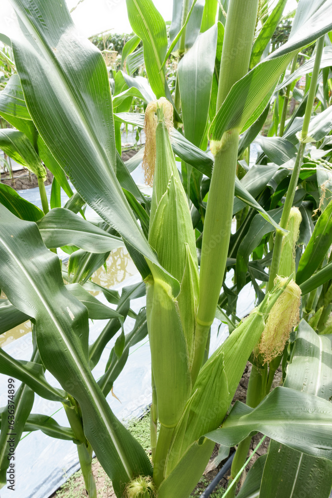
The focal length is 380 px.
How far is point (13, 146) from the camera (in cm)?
63.8
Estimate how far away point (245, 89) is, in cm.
38.3
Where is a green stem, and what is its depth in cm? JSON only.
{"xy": [295, 168], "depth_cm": 53.3}
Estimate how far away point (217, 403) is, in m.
0.478
